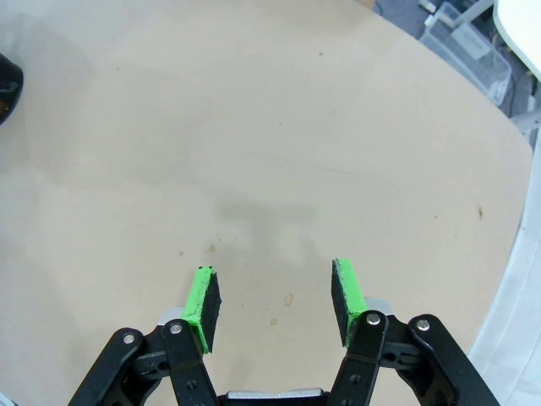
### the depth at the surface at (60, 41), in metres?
approximately 0.240 m

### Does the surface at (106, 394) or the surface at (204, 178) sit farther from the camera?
the surface at (204, 178)

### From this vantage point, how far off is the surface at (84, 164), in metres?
approximately 0.238 m

